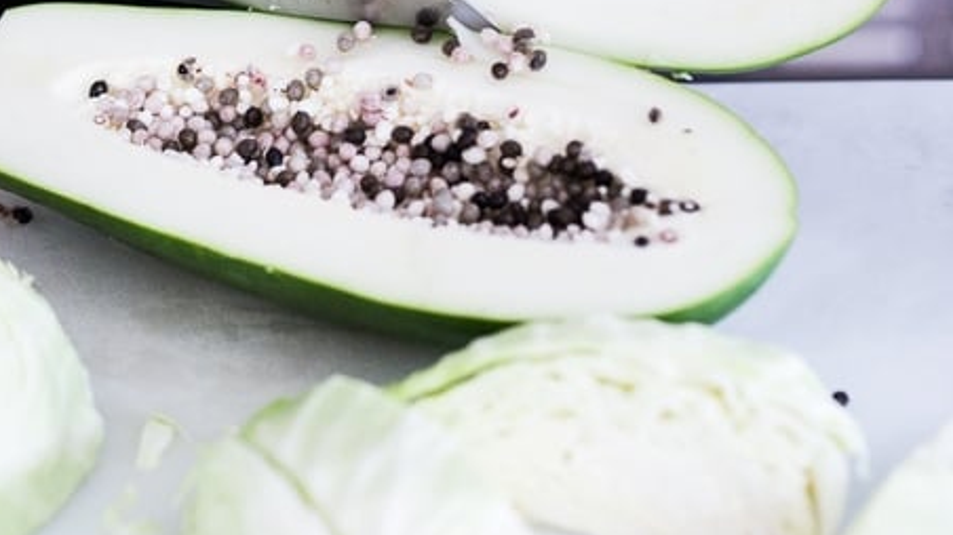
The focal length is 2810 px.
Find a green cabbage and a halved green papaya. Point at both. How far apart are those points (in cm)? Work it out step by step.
Green cabbage: at (654, 439), depth ≈ 71.5 cm
Halved green papaya: at (374, 163), depth ≈ 80.2 cm
Offset across the image ≈ 9.6 cm
Depth offset = 80.2 - 71.5 = 8.7 cm
Total distance = √(offset across the image² + depth offset²) = √(9.6² + 8.7²) = 13.0 cm
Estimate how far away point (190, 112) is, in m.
0.819
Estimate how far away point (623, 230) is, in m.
0.772
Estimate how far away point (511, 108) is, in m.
0.809
